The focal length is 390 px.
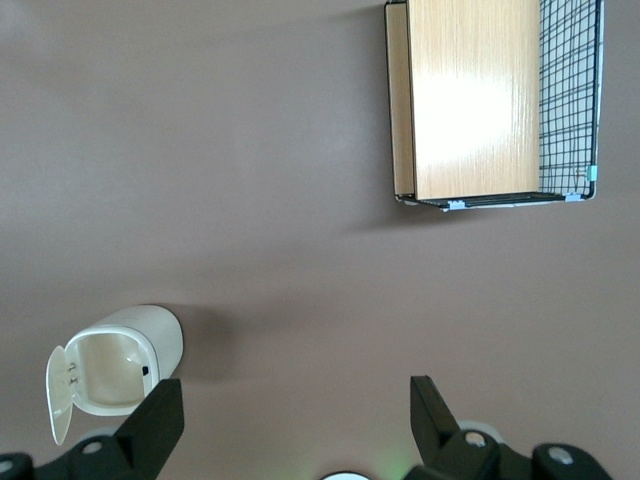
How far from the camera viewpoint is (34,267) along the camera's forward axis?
2.157 feet

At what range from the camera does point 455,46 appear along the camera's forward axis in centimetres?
46.2

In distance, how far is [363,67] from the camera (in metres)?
0.610

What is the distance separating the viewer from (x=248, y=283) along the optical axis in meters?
0.663

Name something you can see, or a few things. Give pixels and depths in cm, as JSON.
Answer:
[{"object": "lid-up trash can", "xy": [126, 360], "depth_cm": 63.1}]

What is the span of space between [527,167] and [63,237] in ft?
2.381

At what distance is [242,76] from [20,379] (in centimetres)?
66.6

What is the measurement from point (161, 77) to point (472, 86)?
1.540ft

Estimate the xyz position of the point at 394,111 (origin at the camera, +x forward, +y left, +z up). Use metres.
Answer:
(0.609, -0.111, 0.205)

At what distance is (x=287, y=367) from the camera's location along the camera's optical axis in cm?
68.7

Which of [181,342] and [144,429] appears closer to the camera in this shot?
[144,429]

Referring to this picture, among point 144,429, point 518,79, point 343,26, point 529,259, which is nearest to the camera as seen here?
point 144,429

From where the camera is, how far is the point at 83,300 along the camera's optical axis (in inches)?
26.24

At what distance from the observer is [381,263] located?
2.162 feet

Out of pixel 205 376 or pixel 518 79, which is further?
pixel 205 376

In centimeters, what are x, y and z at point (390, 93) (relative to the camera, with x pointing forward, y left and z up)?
(60.9, -10.5, 23.3)

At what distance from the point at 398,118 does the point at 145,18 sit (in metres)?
0.426

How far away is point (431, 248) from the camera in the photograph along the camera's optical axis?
2.149ft
